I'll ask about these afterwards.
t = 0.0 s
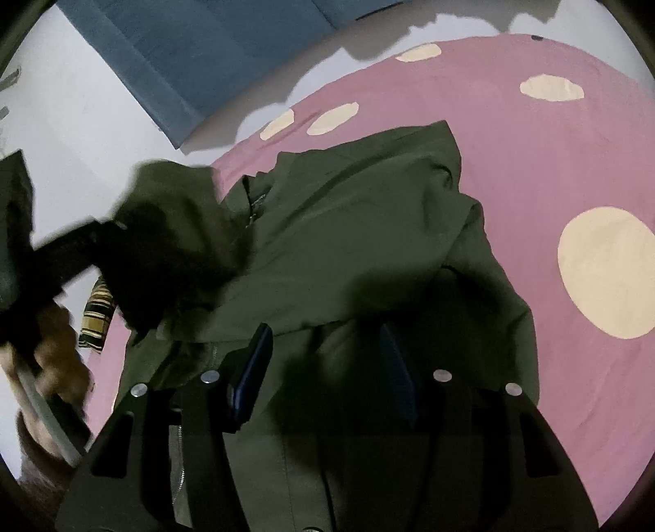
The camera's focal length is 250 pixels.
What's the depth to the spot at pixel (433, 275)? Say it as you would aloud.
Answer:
Thirteen centimetres
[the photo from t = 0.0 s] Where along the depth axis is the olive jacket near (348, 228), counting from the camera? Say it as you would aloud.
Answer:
Nineteen centimetres
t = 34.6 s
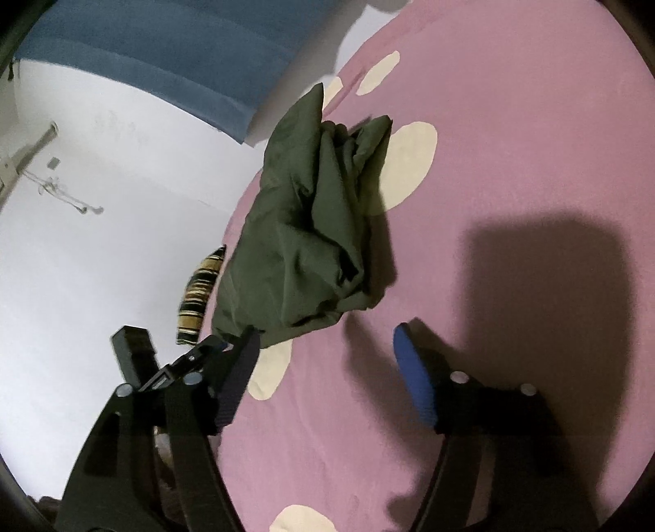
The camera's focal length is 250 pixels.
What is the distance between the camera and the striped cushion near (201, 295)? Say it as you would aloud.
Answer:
Seventy-nine centimetres
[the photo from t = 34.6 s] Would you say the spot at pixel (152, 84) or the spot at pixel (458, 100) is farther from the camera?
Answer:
The spot at pixel (152, 84)
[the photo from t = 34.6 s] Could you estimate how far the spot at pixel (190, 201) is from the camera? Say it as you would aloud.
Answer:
One hundred thirty-two centimetres
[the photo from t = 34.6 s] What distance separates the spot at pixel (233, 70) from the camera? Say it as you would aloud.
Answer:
Fifty-five centimetres
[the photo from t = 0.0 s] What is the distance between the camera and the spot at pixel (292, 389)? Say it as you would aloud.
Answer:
Fifteen centimetres
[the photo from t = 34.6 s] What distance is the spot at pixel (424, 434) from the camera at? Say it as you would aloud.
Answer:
Nine centimetres
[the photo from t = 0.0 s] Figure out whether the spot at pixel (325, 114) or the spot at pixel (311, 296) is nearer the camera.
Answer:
The spot at pixel (311, 296)
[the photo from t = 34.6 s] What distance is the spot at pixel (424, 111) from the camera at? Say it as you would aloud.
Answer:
Eighteen centimetres
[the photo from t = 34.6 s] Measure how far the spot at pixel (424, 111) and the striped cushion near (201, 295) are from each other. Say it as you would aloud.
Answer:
Eighty-three centimetres
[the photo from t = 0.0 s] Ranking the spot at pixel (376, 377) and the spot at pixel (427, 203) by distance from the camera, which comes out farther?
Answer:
The spot at pixel (427, 203)
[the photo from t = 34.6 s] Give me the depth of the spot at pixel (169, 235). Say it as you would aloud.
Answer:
One hundred twenty-six centimetres
